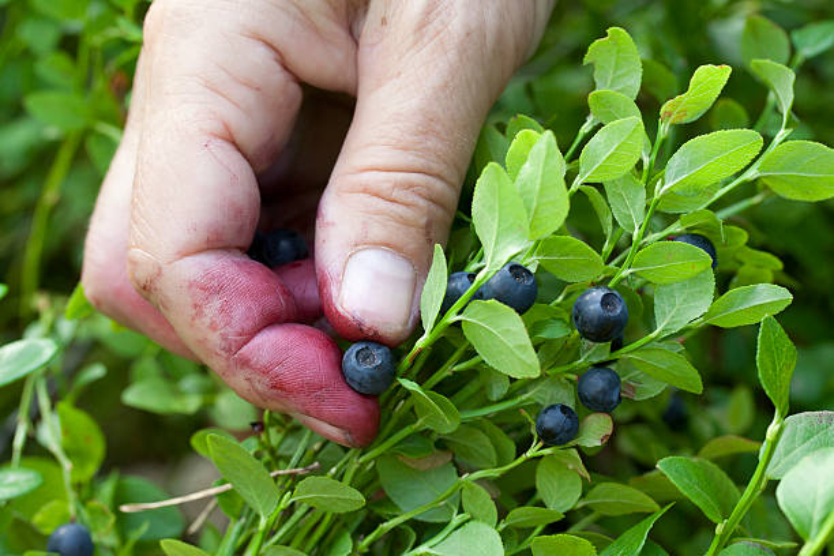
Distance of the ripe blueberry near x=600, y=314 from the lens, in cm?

It's 19.9 cm away.

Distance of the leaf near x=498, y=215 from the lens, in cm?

It's 18.9 cm away.

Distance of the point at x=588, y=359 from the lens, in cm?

It's 21.2 cm away.

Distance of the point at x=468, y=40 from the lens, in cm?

It's 24.6 cm away.

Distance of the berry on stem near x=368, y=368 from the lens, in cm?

It's 21.9 cm away.

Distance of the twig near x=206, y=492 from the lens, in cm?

It's 23.1 cm away.

